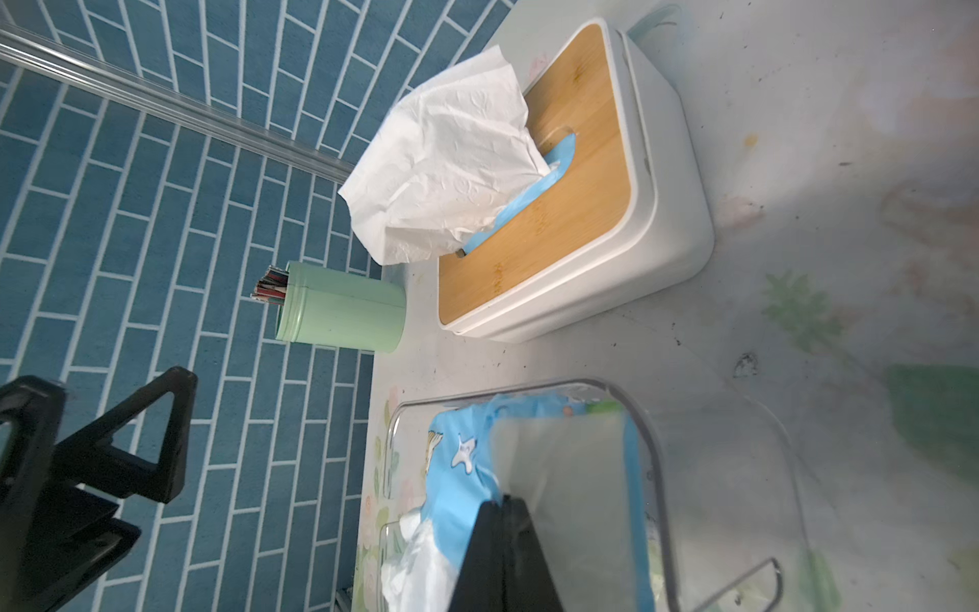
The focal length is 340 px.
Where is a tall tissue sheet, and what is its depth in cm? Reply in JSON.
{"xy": [450, 160], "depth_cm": 18.9}
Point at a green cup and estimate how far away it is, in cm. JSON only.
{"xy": [341, 309], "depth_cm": 46.5}
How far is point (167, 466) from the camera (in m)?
0.211
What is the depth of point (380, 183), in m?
0.209
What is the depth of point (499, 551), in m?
0.074
